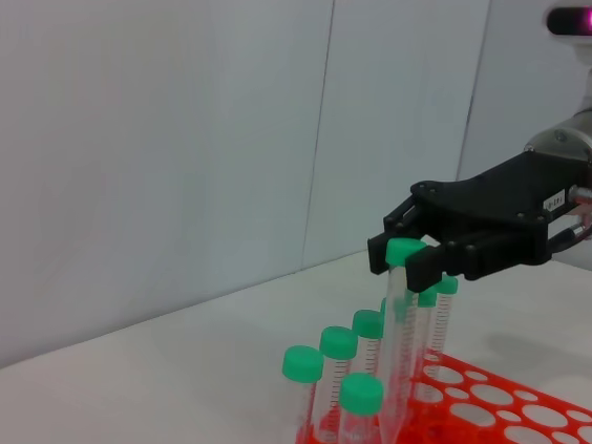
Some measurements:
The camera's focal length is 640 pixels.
excess range of the point at <530, 121> relative to the tube @ <397, 371>:
23.4 inches
depth at the point at <242, 336>:
23.6 inches
the point at <533, 107> depth (from camera):
37.5 inches
camera range to the point at <93, 336>:
22.7 inches
straight-line distance the tube @ <397, 371> to the point at <394, 151>:
21.7 inches
Euclidean distance the point at <365, 329> to the point at <533, 107>:
27.1 inches
the point at <365, 329> or the point at <394, 151> farther away:
the point at <394, 151>
3D distance between the point at <93, 336> and the point at <351, 367>:
11.2 inches
